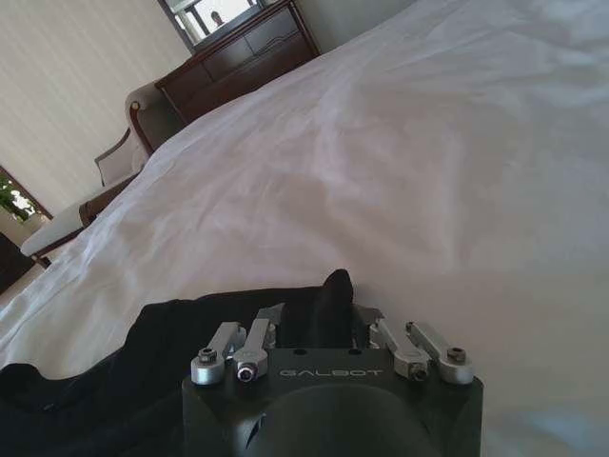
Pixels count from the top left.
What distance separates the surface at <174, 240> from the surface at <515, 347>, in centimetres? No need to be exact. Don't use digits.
thirty-nine centimetres
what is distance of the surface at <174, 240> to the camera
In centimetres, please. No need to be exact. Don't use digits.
forty-five centimetres
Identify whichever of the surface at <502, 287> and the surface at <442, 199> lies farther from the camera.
the surface at <442, 199>
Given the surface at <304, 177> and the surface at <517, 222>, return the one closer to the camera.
the surface at <517, 222>
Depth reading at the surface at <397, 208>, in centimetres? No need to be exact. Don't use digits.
twenty-eight centimetres
